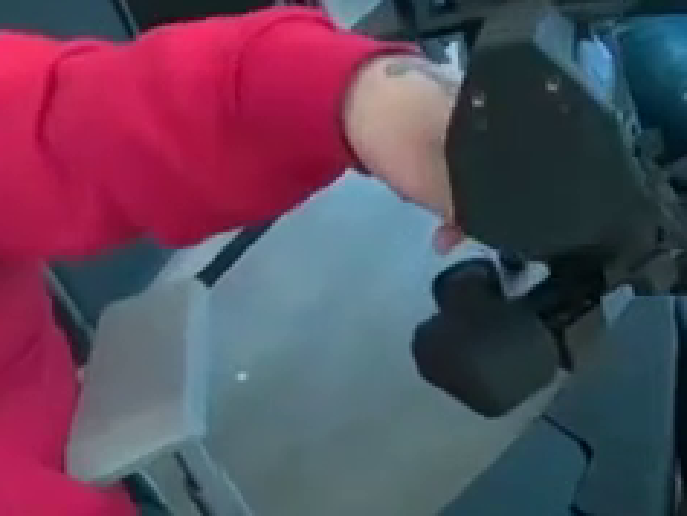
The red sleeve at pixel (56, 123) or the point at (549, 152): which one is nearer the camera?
the point at (549, 152)
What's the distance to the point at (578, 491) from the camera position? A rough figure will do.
about 0.06 m
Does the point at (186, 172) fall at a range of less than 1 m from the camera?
yes
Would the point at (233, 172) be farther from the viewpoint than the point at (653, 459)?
yes
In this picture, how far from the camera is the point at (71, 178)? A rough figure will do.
about 0.49 m
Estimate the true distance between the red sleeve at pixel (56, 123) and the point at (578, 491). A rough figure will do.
about 0.45 m
